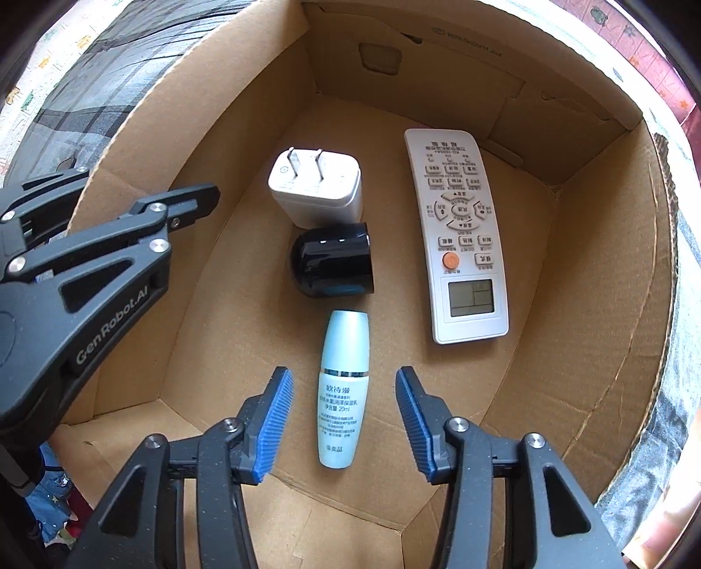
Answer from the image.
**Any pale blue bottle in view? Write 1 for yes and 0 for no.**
1

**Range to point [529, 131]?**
about 0.118 m

